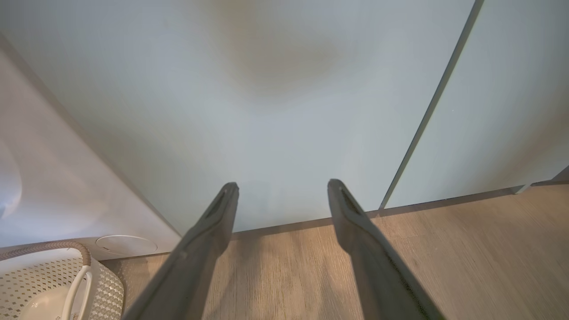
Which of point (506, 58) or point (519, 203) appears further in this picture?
point (519, 203)

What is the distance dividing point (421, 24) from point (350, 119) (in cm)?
11.4

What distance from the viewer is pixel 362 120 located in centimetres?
26.9

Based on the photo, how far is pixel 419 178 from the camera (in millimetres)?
400

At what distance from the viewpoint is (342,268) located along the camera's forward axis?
462 millimetres

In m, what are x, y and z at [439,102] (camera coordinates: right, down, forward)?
(0.195, -0.073, 0.267)

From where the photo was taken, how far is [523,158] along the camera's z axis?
1.328 feet

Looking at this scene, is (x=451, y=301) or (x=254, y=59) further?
(x=451, y=301)

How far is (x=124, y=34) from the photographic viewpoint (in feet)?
0.534

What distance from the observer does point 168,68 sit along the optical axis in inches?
7.39

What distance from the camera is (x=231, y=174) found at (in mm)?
308

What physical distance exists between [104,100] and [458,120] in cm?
42.6

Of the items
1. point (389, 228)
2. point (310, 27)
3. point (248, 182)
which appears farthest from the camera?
point (389, 228)

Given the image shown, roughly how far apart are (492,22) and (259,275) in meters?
0.531

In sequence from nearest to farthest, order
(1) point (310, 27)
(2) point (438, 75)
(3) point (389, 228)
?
(1) point (310, 27), (2) point (438, 75), (3) point (389, 228)

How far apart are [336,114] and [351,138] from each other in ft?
0.170

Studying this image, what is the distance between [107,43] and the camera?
166mm

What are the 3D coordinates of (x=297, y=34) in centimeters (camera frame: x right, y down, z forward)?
(1.1, -10.8, 18.3)

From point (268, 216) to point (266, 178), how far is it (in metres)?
0.116

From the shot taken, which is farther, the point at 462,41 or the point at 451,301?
the point at 451,301

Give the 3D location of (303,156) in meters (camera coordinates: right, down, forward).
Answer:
(0.028, -0.006, 0.303)

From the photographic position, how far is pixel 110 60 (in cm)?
17.5

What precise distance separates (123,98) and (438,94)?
0.345 metres
